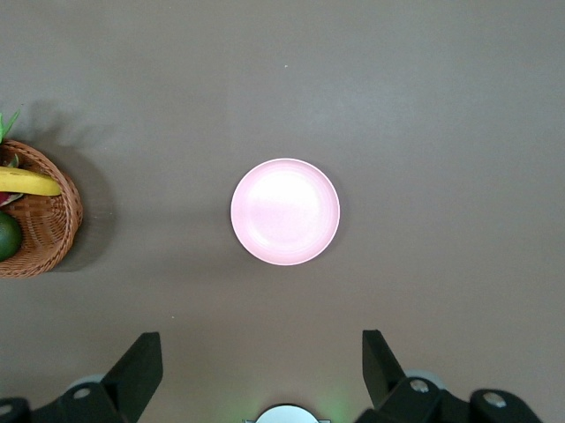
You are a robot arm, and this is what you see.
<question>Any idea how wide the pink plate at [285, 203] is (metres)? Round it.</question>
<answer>0.19 metres</answer>
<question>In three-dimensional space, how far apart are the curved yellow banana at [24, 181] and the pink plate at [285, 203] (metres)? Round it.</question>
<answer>0.43 metres</answer>
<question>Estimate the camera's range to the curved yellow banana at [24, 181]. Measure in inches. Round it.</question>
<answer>21 inches</answer>
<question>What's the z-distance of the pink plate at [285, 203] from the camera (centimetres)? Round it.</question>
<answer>63 centimetres</answer>
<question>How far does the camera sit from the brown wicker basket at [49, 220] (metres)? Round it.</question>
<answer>0.63 metres</answer>
